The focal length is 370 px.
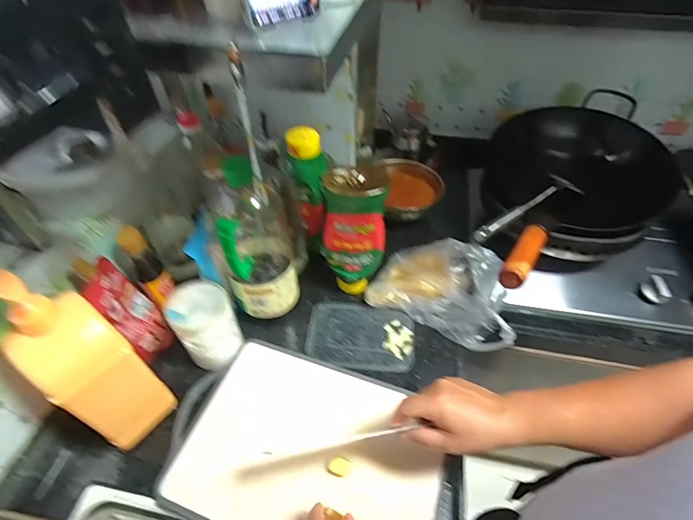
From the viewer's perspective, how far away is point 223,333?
57.0 cm

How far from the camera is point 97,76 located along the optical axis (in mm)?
263

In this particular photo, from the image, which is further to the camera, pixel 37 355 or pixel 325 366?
pixel 325 366

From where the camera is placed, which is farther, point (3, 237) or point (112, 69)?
point (3, 237)

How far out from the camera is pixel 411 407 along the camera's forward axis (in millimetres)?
400

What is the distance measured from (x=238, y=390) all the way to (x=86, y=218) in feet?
1.048

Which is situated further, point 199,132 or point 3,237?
point 199,132

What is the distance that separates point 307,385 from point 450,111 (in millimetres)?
739

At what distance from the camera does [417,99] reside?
931 mm

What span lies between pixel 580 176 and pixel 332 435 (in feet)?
2.059

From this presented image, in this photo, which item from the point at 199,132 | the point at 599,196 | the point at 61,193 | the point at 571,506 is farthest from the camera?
the point at 599,196

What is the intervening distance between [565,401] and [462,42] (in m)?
0.735

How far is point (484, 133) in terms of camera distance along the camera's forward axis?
3.113 ft

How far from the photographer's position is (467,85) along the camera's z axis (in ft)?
2.891

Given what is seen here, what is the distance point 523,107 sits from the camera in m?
0.904

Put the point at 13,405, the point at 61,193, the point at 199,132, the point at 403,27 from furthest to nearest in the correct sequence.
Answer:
the point at 403,27 → the point at 199,132 → the point at 61,193 → the point at 13,405

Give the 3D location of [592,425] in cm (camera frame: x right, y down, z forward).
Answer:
(23.0, 15.5, 35.0)

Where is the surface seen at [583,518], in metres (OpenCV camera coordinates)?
(0.162, 0.177, 0.256)

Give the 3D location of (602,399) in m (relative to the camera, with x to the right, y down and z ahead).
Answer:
(0.243, 0.133, 0.356)

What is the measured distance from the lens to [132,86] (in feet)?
1.042

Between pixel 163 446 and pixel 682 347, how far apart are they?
2.660 ft

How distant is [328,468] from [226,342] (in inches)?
9.33

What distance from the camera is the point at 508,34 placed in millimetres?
747
